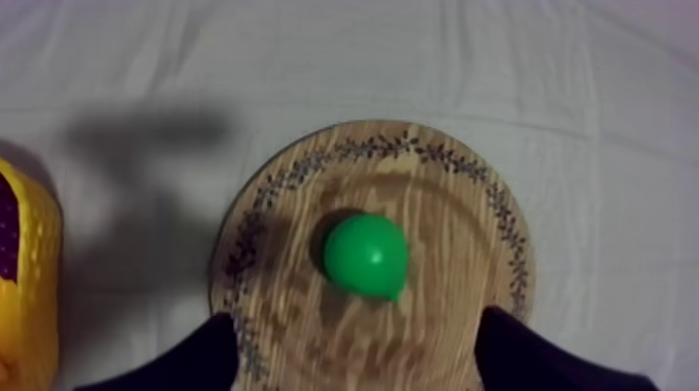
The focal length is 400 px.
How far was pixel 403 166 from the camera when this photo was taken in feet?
1.263

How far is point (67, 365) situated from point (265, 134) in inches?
12.43

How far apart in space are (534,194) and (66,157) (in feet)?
1.636

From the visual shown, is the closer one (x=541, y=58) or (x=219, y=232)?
(x=219, y=232)

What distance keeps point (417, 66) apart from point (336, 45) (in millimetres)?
89

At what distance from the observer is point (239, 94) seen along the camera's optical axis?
36.9 cm

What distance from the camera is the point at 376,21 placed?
1.326 ft

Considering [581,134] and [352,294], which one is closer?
[352,294]

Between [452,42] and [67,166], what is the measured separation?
0.430 m

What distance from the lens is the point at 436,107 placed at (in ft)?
1.345

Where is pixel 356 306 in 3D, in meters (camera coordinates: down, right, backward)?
(0.100, 0.007, -0.368)

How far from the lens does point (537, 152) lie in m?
0.432

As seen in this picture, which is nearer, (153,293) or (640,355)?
(153,293)

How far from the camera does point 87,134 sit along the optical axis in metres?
0.325

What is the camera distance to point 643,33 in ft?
1.664

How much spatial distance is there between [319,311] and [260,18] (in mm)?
297

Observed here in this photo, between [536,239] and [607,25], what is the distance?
37.2 cm

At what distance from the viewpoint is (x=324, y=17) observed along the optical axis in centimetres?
39.3

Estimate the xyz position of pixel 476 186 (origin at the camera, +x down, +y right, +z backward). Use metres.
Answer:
(-0.013, 0.130, -0.397)

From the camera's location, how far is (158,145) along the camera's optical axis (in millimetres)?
345

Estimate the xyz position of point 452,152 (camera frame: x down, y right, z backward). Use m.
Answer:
(-0.047, 0.104, -0.394)
